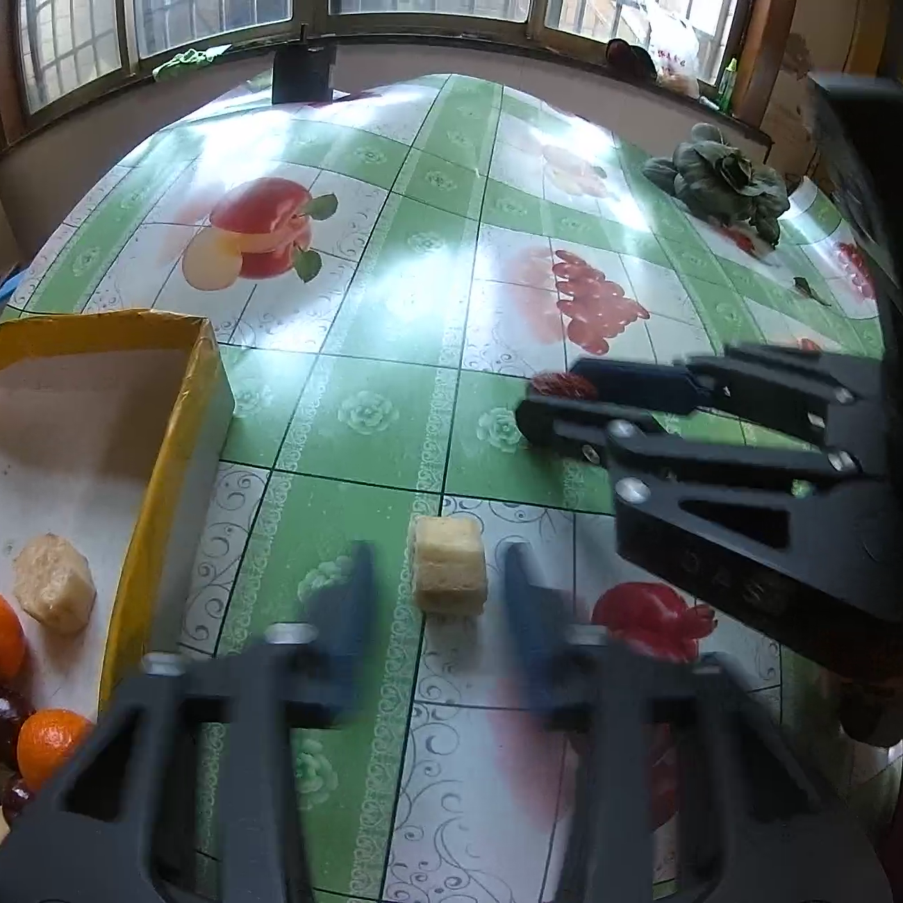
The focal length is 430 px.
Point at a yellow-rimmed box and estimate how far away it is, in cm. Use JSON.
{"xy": [190, 390], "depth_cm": 10.8}
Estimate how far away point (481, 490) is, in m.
0.145
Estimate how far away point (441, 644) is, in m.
0.116
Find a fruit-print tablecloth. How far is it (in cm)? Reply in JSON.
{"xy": [371, 334], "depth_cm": 18.2}
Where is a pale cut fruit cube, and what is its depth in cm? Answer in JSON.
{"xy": [448, 567], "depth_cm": 10.6}
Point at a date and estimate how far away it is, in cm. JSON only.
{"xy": [562, 384], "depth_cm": 15.5}
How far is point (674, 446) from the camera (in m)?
0.094
